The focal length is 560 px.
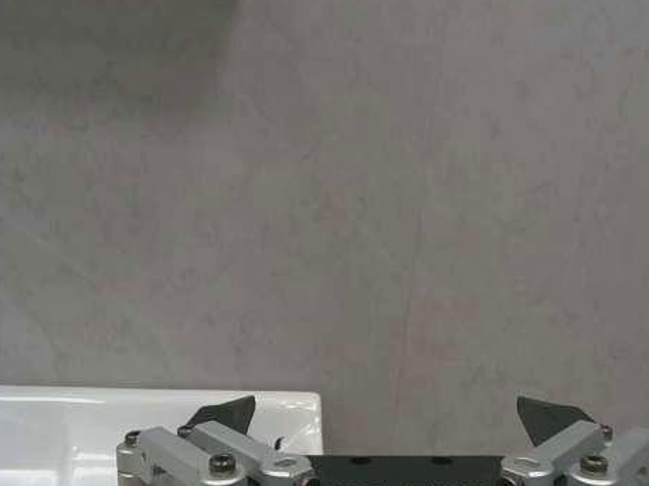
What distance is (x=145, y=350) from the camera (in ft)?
1.65

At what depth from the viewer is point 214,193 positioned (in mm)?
479

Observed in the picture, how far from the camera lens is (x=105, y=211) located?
0.47m

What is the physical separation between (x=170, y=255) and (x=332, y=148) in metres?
0.17

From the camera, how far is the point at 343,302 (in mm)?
514

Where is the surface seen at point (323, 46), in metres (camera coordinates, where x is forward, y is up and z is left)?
(0.463, 0.161, 0.000)

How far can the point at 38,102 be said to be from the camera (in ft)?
1.47

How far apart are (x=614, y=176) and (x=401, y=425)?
321 mm

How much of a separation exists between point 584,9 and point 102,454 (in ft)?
1.86

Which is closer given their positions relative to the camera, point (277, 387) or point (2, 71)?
point (2, 71)

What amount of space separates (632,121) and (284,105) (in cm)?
32.0

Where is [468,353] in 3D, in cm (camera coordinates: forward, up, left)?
(53.8, -11.1, -14.3)

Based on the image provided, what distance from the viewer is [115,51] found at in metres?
0.45

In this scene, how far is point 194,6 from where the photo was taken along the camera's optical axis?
44.7 cm

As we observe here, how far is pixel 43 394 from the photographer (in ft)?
1.58

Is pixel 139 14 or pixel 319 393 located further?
pixel 319 393

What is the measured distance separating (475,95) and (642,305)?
27.9 centimetres

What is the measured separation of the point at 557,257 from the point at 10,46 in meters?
0.50

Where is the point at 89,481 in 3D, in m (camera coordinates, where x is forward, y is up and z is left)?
(0.462, -0.201, 0.198)

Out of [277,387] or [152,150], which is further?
[277,387]

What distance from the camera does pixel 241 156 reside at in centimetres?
47.4
